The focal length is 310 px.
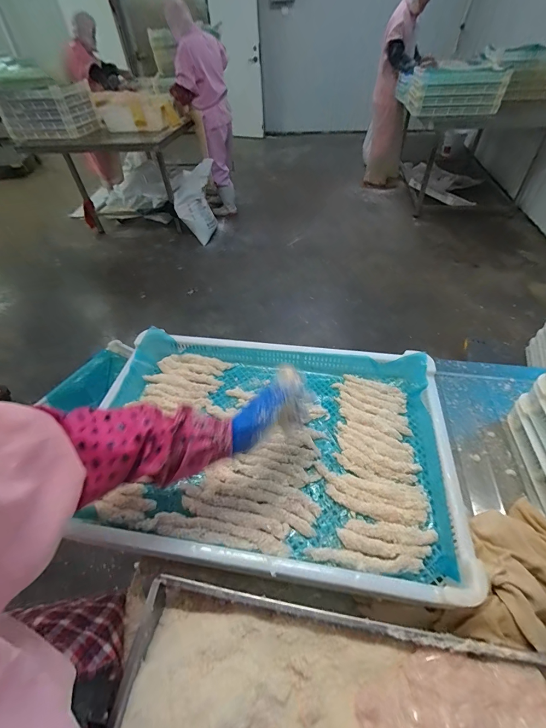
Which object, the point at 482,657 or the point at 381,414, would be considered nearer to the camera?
the point at 482,657

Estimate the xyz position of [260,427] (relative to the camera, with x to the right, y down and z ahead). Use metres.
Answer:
(-0.016, 0.079, 0.390)

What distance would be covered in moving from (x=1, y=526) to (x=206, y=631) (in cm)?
29.4

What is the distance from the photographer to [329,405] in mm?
591

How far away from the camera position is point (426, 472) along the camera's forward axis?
1.636ft

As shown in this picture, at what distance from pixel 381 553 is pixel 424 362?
0.338m

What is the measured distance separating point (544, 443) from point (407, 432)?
231 millimetres

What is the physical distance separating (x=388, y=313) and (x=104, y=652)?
2.162 metres

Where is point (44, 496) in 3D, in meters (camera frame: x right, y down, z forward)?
(-0.201, 0.117, 0.276)

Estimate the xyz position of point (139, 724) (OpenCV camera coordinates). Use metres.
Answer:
(-0.145, 0.390, 0.340)

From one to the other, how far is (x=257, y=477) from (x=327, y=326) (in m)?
1.813

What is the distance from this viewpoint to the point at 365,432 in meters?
0.532

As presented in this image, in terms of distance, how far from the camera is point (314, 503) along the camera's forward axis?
0.467m

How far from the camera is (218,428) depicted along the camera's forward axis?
38.1 cm

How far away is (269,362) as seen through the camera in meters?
0.659

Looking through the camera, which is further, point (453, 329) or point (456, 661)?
point (453, 329)

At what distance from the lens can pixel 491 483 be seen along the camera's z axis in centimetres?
55.0

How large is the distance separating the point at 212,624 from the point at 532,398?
2.083 ft

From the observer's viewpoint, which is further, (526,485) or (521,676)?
(526,485)

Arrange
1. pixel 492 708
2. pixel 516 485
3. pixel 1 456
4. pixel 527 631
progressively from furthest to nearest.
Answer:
pixel 516 485, pixel 527 631, pixel 492 708, pixel 1 456

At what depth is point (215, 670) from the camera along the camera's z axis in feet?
1.221

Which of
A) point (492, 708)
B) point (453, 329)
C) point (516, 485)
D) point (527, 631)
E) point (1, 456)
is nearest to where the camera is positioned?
point (1, 456)

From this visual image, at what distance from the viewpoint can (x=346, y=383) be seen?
24.17 inches
